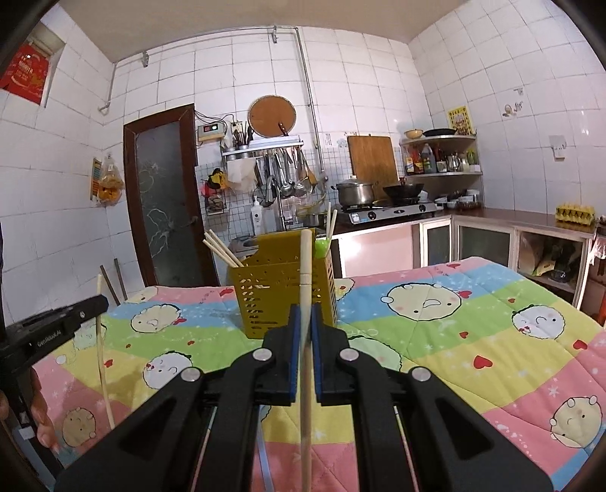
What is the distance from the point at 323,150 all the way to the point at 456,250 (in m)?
1.270

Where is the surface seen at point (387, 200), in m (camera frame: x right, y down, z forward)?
(0.645, -0.374, 1.694)

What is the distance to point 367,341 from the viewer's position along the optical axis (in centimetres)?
31.4

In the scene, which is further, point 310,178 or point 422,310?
point 310,178

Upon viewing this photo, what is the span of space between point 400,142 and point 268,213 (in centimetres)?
137.7

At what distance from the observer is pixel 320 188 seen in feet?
5.642

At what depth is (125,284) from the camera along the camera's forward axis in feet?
5.036

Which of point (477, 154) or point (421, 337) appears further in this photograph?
point (477, 154)

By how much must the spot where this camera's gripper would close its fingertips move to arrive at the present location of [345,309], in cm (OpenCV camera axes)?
(7.7, 7.9, 29.5)

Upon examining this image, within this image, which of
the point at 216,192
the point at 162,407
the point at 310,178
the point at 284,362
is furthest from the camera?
the point at 310,178

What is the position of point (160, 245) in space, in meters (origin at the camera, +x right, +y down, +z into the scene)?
(-1.127, -0.027, 1.593)

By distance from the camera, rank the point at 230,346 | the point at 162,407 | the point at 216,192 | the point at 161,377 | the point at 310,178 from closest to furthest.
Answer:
the point at 162,407
the point at 161,377
the point at 230,346
the point at 216,192
the point at 310,178

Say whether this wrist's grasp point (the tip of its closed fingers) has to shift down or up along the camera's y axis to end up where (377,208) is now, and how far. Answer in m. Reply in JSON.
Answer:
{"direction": "up", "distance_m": 0.296}

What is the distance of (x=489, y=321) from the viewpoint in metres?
0.260

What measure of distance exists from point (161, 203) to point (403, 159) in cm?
209.7

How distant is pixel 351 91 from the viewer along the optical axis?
5.564 ft

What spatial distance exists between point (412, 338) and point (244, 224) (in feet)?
5.096

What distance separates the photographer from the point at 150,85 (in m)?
1.287

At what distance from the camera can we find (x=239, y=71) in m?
1.457

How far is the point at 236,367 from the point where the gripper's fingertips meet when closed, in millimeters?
65

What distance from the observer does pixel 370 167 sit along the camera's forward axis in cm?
182.1

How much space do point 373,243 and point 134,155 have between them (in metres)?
1.911

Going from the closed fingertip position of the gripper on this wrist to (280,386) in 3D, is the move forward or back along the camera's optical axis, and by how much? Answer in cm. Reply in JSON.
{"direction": "back", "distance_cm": 6.4}

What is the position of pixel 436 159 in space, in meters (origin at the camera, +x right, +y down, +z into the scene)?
(1.189, -0.793, 1.737)

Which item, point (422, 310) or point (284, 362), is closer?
point (284, 362)

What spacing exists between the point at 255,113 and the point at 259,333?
5.528ft

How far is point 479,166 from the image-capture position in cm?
151.2
